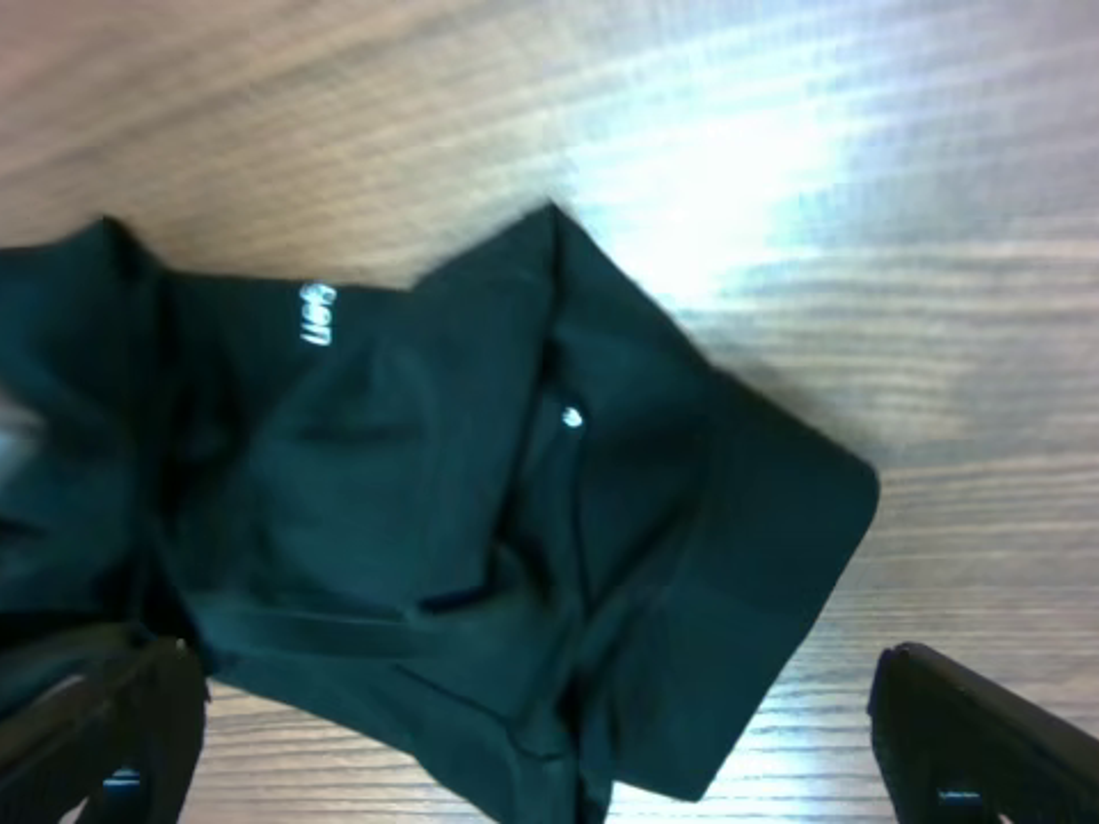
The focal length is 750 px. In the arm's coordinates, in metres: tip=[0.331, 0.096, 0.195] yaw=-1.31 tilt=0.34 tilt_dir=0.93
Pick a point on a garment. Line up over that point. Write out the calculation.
Garment: pixel (488, 536)
Spot straight below the gripper: (647, 428)
Gap right in the picture: about -0.054 m
Gap up in the picture: about -0.039 m
Picture right, in the arm's axes = (cos(yaw), sin(yaw)) = (cos(-1.31), sin(-1.31)) = (0.258, -0.966)
Picture up, in the arm's axes = (-sin(yaw), cos(yaw)) = (0.966, 0.258)
Move = gap right * picture right + gap up * picture up = -0.054 * (0.258, -0.966) + (-0.039) * (0.966, 0.258) = (-0.052, 0.042) m
New position = tip + move = (0.331, 0.096) + (-0.052, 0.042) = (0.279, 0.138) m
Distance to move = sqrt((-0.052)^2 + 0.042^2) = 0.067 m
Lined up before the move (within 0.02 m)? 0.067 >= 0.02, so no
